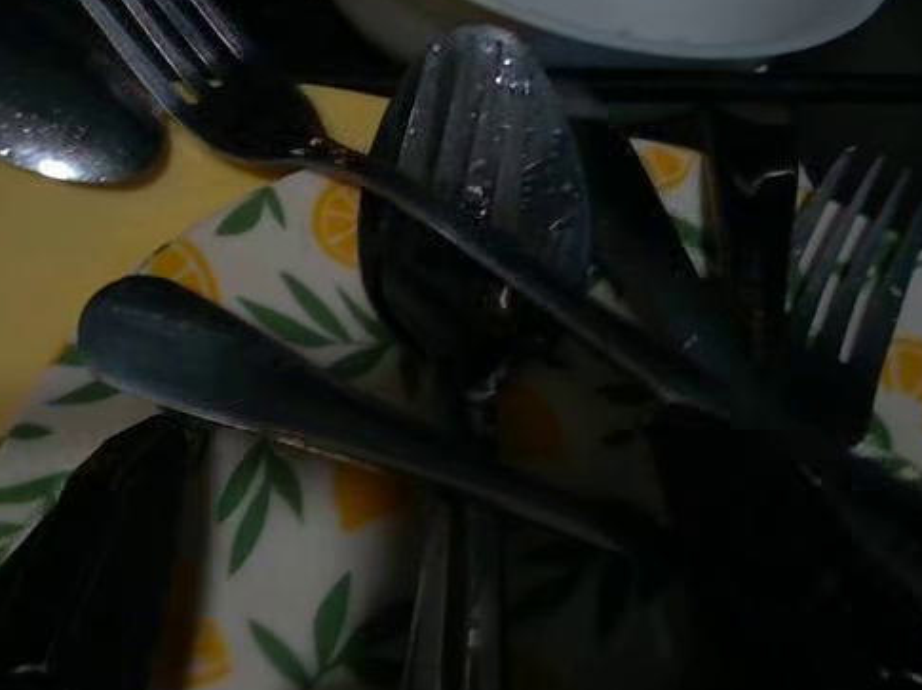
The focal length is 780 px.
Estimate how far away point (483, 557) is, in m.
0.099
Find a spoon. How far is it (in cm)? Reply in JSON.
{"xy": [84, 118], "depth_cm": 13.9}
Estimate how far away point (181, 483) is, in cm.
9.3
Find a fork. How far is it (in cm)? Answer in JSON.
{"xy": [848, 295], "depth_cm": 13.3}
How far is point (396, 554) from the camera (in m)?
0.111
